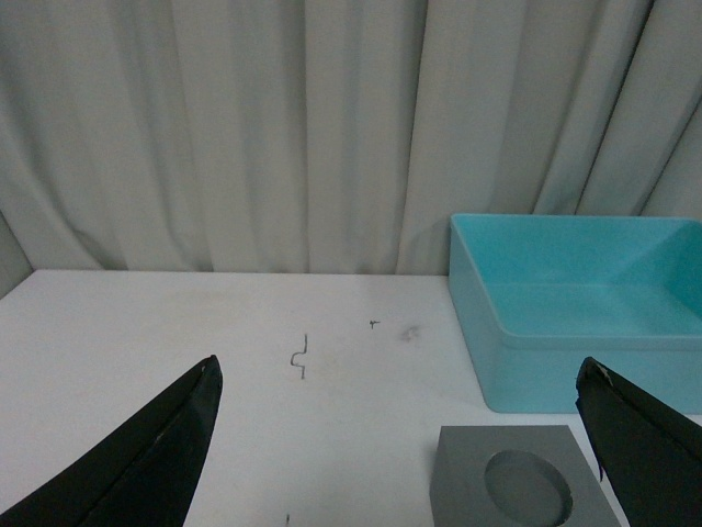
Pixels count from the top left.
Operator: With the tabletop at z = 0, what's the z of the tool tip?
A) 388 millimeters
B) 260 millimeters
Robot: B
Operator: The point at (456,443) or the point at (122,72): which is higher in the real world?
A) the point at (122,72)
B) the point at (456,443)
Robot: A
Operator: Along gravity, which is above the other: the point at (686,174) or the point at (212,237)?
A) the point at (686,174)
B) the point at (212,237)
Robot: A
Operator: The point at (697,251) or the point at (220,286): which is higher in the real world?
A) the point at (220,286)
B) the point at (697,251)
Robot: B
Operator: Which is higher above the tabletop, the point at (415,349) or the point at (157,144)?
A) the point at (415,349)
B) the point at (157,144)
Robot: B
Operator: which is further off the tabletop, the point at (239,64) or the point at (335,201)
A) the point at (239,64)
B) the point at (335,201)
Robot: A
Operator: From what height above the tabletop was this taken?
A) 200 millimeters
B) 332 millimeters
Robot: B
